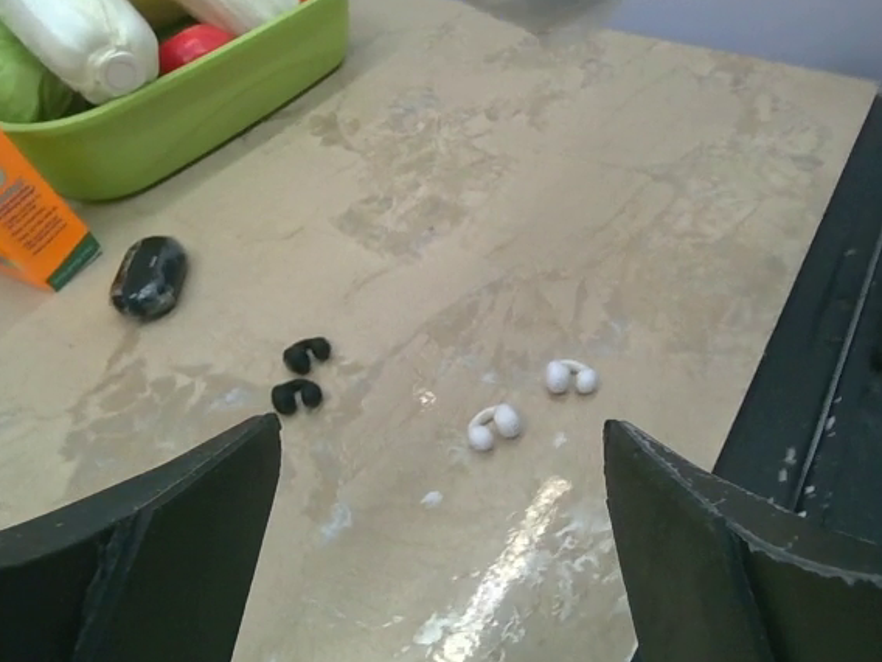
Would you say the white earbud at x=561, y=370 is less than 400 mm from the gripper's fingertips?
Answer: yes
